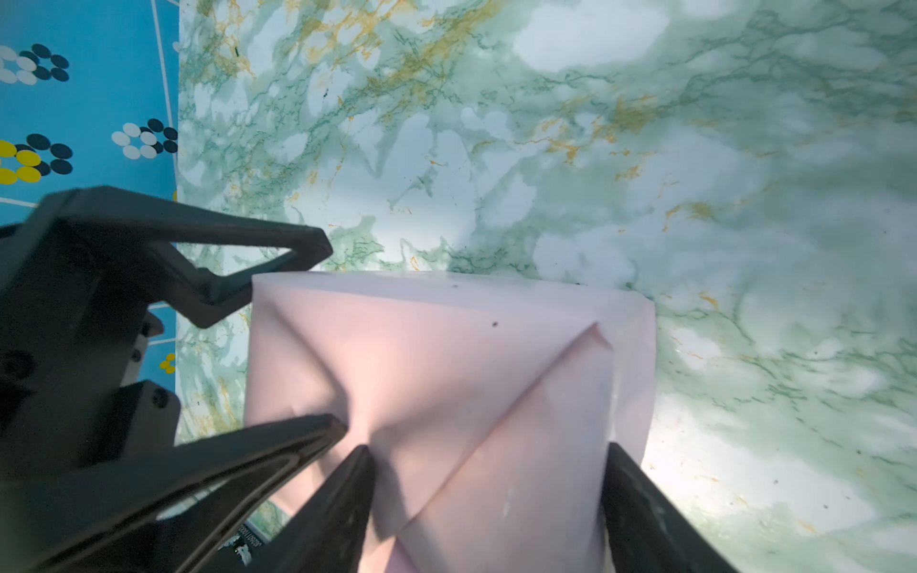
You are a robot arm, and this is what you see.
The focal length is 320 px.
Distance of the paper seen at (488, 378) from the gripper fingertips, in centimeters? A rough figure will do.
4

